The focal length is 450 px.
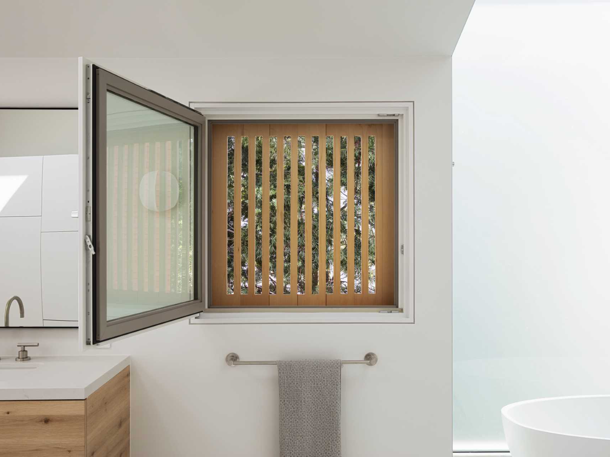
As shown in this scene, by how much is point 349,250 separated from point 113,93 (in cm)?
124

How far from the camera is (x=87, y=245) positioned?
1361 millimetres

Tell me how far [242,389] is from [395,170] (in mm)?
1222

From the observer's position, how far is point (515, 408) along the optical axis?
211cm

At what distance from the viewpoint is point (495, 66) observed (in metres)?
2.33

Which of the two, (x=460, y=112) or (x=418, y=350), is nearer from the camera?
(x=418, y=350)

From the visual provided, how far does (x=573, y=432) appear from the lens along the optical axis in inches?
86.5

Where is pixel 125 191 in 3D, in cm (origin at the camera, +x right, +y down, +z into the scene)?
(-63, -13, 156)

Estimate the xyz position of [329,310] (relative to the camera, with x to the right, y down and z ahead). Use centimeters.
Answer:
(12, 39, 213)

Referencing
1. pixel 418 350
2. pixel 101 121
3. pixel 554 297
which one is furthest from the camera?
pixel 554 297

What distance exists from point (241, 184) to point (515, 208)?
1.41 meters

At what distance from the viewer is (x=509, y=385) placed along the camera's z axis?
229 cm

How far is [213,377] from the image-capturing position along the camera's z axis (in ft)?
6.44

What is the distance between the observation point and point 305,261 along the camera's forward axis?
2.18 m

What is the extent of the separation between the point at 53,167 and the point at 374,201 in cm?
149

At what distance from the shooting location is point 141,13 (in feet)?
5.41

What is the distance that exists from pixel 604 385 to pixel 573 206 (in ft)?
3.15

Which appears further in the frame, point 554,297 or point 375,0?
point 554,297

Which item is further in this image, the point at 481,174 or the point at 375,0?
the point at 481,174

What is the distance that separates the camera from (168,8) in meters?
1.63

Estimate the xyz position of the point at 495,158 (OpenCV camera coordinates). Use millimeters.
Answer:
(984, -361, 2313)

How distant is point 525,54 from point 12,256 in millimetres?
2680

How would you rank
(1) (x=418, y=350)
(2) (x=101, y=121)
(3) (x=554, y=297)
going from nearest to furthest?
1. (2) (x=101, y=121)
2. (1) (x=418, y=350)
3. (3) (x=554, y=297)
